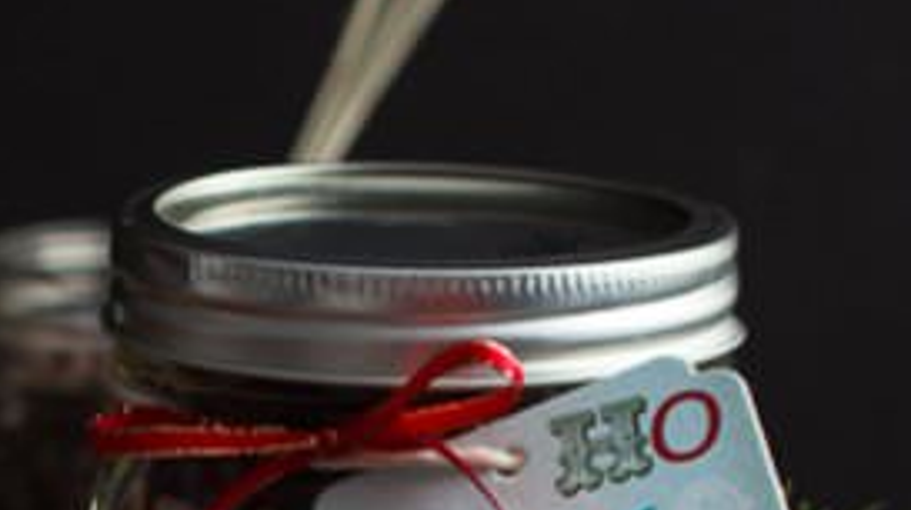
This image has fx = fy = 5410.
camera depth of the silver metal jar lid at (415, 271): 0.768 m
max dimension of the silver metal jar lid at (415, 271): 0.090 m
